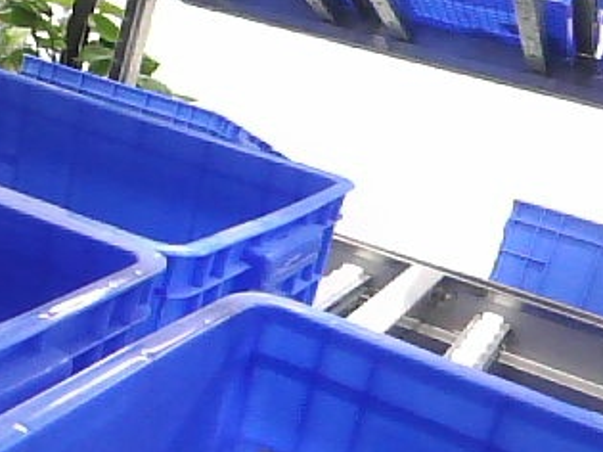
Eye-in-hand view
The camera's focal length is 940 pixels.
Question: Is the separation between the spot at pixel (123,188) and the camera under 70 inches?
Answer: yes

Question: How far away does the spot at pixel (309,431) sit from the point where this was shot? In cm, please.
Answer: about 49.0 centimetres

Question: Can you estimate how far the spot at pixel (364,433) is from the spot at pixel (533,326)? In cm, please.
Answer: about 66.8 centimetres

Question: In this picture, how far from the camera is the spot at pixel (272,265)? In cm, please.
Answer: about 64.6 centimetres

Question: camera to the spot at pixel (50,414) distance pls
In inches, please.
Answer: about 13.1 inches

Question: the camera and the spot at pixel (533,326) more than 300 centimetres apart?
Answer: no

